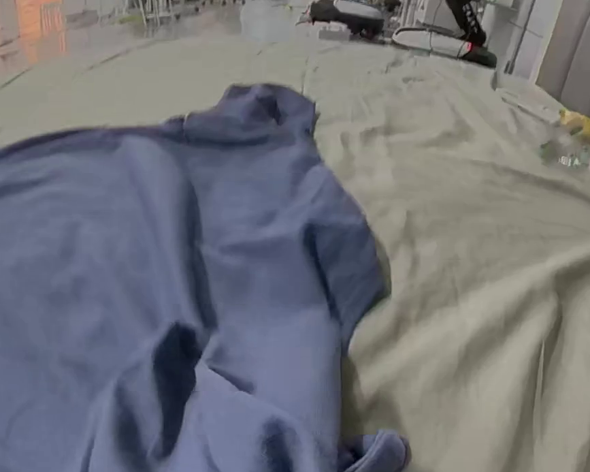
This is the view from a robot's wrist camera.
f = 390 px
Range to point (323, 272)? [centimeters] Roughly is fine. About 26 centimeters
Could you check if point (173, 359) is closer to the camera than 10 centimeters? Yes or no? No
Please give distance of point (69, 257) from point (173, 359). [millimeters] About 145 millimeters
